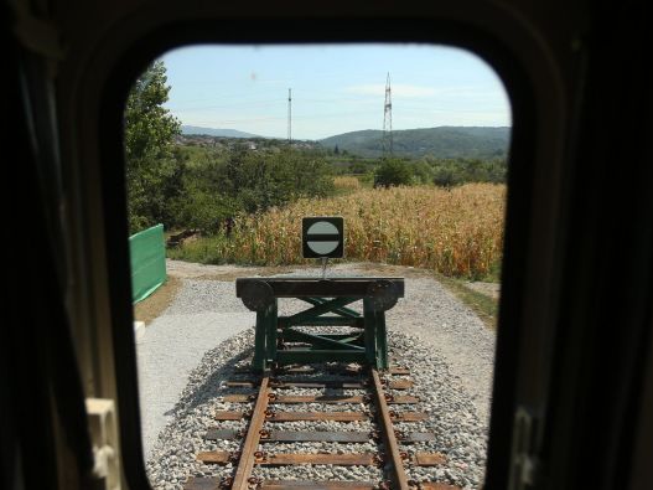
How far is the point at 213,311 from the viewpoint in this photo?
8.52 metres

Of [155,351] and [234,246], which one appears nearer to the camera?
[155,351]

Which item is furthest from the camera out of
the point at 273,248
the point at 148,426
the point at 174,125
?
the point at 174,125

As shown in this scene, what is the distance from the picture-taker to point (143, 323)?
24.0 feet

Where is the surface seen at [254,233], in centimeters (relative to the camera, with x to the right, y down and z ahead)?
(-181, -28, 1307)

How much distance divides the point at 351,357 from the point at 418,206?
9.57 meters

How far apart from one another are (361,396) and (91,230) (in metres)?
3.86

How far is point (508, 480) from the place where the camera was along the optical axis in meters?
2.07

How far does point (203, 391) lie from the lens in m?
5.37

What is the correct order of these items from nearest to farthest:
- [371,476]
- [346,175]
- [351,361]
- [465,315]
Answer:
[371,476]
[351,361]
[465,315]
[346,175]

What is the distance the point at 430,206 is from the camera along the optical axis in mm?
14892

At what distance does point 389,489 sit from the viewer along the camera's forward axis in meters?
3.72

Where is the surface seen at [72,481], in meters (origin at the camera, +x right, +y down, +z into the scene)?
(-0.97, 0.90, 1.96)

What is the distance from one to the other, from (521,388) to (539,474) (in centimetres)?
30

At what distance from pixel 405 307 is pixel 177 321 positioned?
367 centimetres

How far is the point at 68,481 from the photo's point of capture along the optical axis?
6.40 ft

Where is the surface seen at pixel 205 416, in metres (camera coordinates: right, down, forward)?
(-1.13, 1.59, 4.81)

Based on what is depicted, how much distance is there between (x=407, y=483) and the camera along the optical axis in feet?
12.2

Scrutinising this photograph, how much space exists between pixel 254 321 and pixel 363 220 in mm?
5851

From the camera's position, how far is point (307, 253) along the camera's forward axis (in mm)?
5524

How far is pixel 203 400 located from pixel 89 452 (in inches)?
138

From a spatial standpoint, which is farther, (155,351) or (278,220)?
(278,220)
